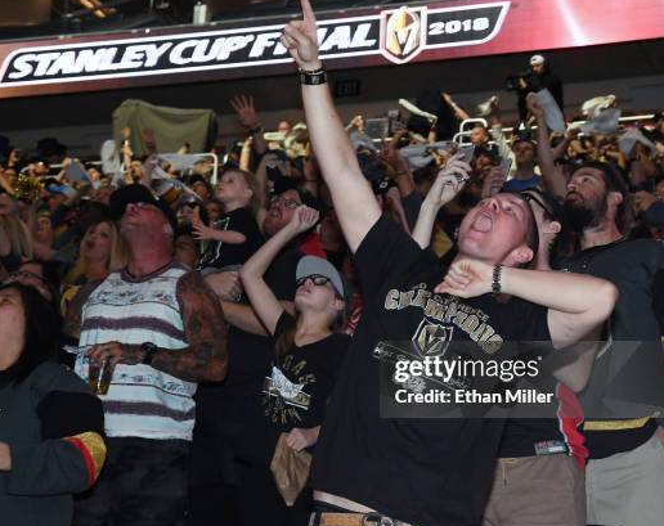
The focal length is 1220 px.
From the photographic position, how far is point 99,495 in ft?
16.3

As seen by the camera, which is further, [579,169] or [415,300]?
[579,169]

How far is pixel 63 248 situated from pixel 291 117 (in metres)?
11.3

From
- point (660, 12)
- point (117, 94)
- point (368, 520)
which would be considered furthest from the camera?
point (117, 94)

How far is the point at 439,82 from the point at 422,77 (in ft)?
1.06

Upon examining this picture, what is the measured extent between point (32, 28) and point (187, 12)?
258cm

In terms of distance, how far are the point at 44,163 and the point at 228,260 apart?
838 centimetres

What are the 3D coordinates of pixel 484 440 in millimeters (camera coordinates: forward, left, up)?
(3324, -414, -482)

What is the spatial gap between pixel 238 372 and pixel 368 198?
247 centimetres

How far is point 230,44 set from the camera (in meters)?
18.1

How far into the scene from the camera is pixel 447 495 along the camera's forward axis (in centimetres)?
320

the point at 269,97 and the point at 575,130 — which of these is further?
the point at 269,97

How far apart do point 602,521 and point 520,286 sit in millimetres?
1878

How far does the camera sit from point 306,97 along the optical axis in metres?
3.62

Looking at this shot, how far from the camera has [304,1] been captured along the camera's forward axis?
3769mm

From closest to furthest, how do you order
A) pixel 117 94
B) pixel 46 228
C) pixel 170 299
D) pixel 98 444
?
pixel 98 444
pixel 170 299
pixel 46 228
pixel 117 94

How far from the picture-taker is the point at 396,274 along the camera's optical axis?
3461 millimetres

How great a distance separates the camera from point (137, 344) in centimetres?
520

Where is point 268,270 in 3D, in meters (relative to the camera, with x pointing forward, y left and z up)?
(6.32, 0.33, -0.04)

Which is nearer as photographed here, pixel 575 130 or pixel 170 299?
pixel 170 299

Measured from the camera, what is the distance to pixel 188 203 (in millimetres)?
8729

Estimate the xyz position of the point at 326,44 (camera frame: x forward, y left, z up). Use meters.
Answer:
(17.38, 0.08, 3.10)

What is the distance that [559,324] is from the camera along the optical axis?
335 centimetres
